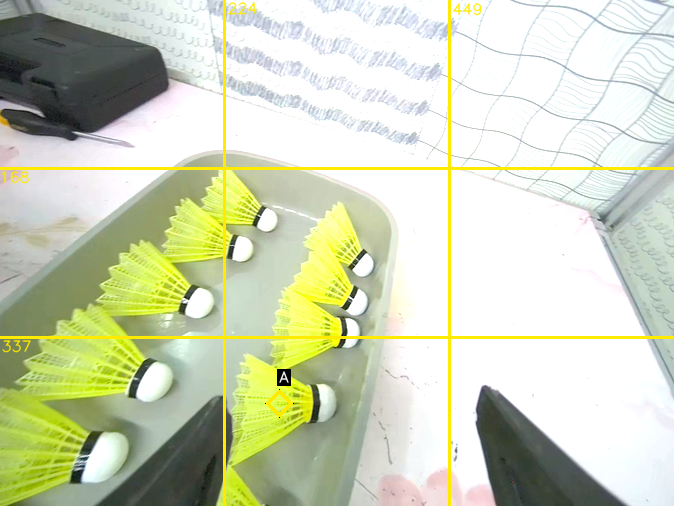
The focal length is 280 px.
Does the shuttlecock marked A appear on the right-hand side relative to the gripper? Nope
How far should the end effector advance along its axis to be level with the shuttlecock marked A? Still 6.8 cm.
